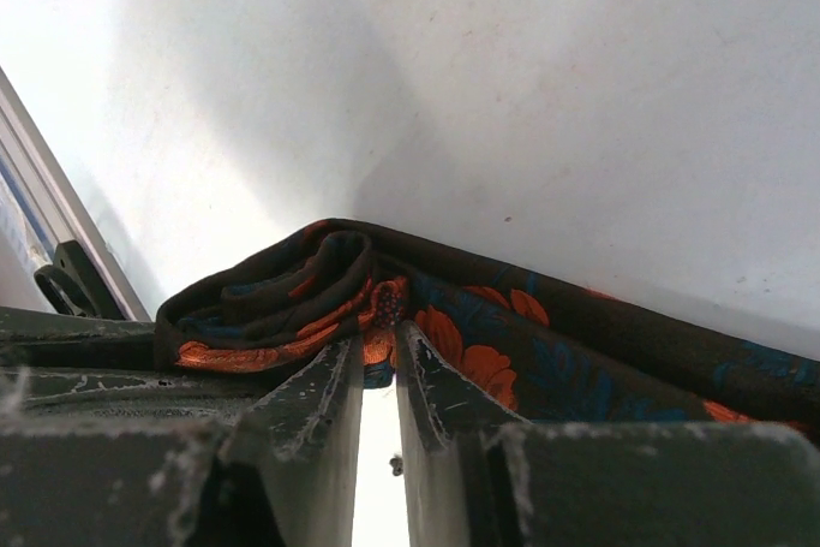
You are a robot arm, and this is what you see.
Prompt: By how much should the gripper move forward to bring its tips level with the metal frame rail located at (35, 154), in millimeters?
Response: 172 millimetres

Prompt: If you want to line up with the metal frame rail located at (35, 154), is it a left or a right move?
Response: left

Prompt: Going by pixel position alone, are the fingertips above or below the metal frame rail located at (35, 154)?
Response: below

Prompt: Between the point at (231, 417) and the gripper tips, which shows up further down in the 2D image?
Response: the point at (231, 417)

